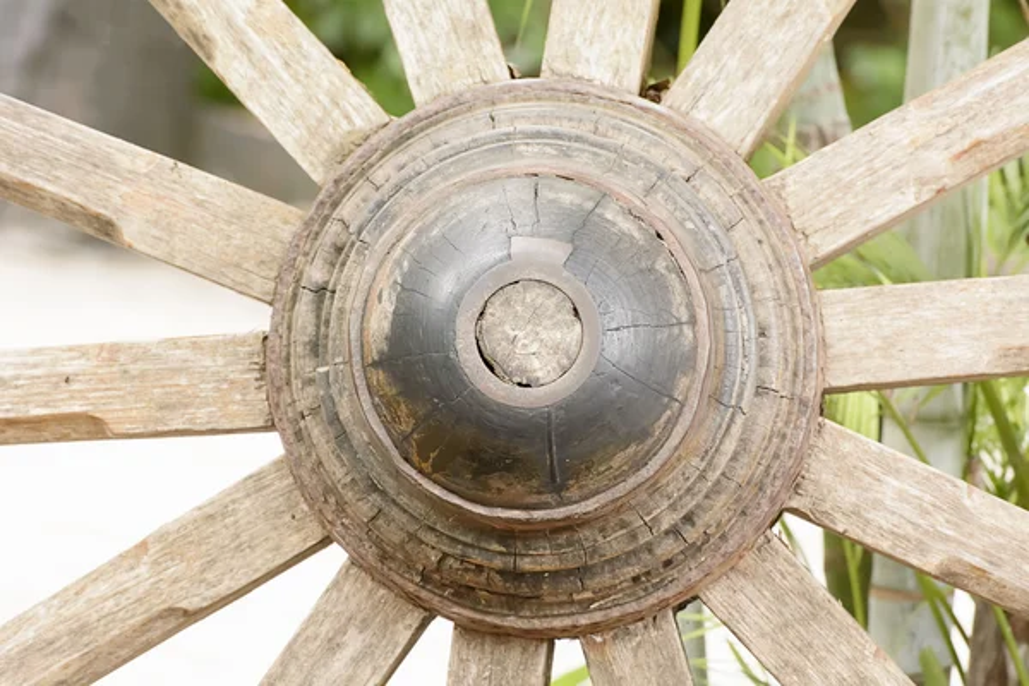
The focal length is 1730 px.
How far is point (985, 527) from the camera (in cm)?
78.0
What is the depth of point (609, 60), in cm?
81.1
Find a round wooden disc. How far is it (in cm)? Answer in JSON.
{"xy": [546, 359], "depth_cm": 74.0}
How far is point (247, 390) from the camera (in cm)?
81.5
